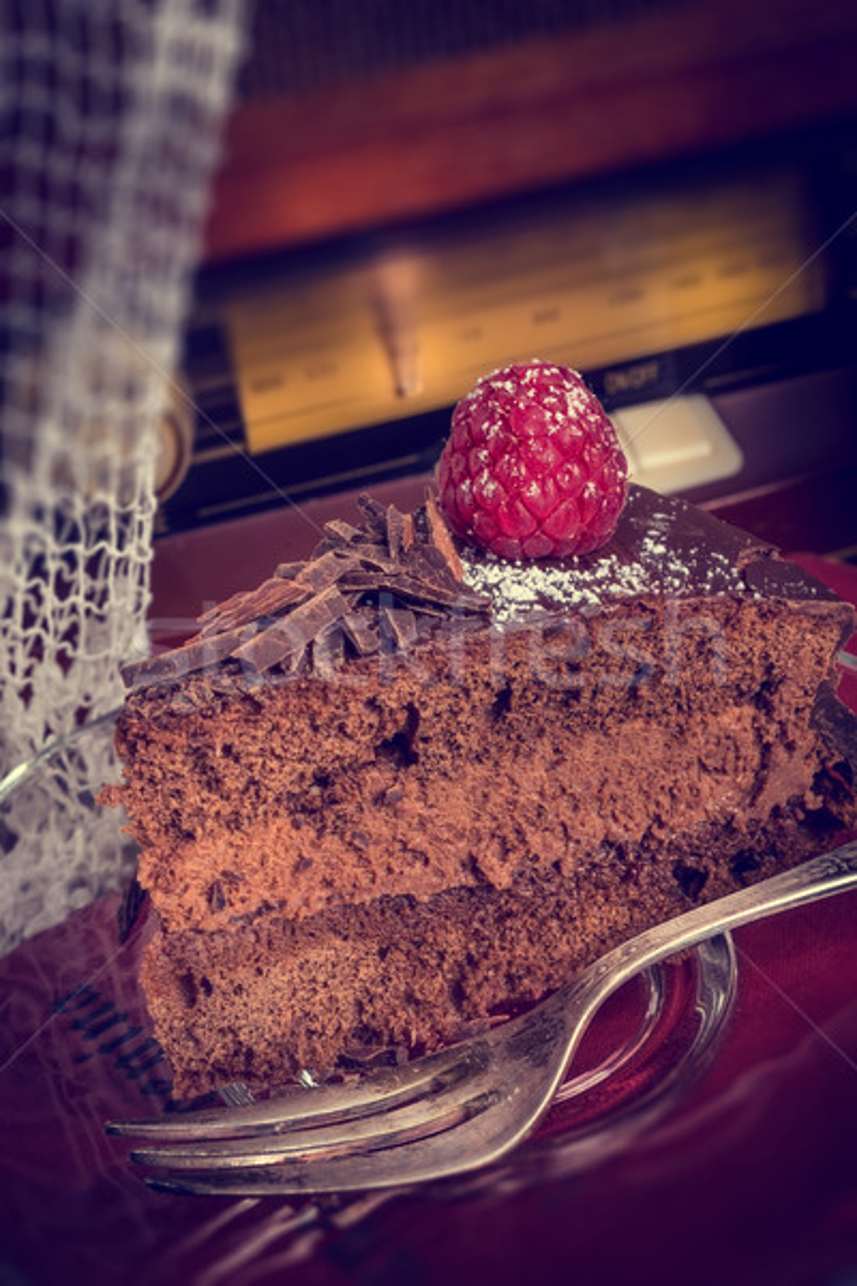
distance from the radio tuning needle @ x=397, y=322 to the fork tine @ x=316, y=1102 is roughly 16.4 centimeters
Of the radio tuning needle @ x=397, y=322 and the red raspberry @ x=532, y=466, the one sitting further away is the radio tuning needle.
From the lens, the fork tine @ x=316, y=1102 is about 18.9 centimeters away.
